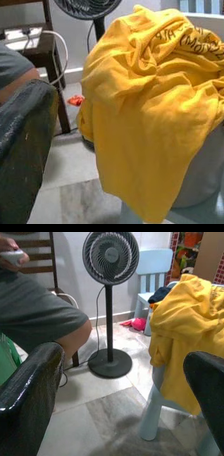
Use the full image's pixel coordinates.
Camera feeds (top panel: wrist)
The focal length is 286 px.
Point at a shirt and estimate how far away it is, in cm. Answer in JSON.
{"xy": [162, 104], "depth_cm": 47.0}
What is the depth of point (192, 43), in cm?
52.4
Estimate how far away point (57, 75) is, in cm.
125.3
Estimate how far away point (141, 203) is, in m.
0.565
